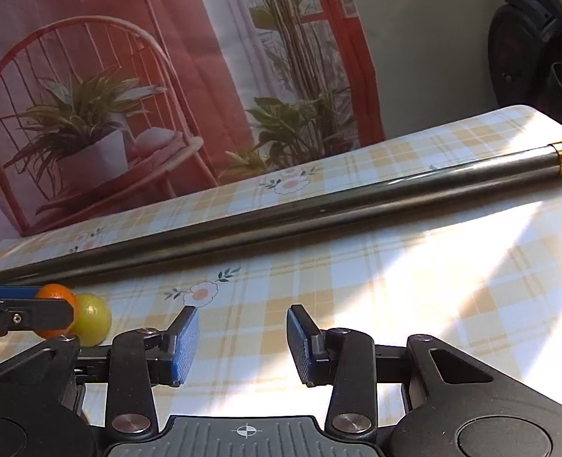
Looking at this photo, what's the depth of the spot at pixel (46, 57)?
0.531 meters

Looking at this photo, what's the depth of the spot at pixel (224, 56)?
0.717 meters

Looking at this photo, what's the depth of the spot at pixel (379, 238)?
0.288 meters

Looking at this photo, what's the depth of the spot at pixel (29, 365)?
0.068 meters

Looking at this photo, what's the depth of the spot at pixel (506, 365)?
0.170 meters

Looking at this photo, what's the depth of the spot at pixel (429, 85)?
1.196 meters

